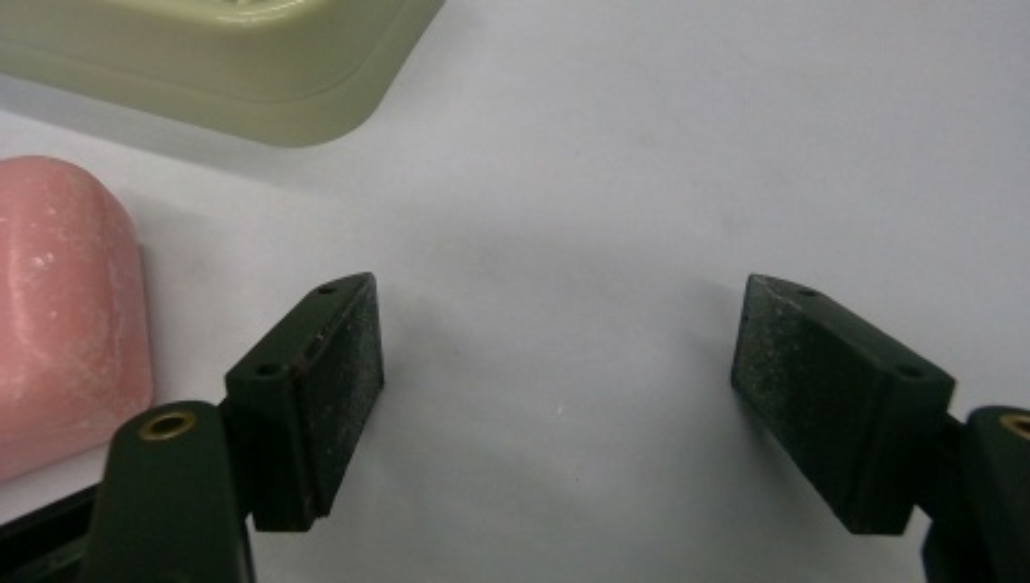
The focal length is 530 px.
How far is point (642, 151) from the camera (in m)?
0.131
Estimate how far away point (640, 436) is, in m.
0.098
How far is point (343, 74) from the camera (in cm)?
12.2
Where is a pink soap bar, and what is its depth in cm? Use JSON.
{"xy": [76, 385], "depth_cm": 8.1}
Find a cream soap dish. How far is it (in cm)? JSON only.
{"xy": [266, 69], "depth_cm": 11.4}
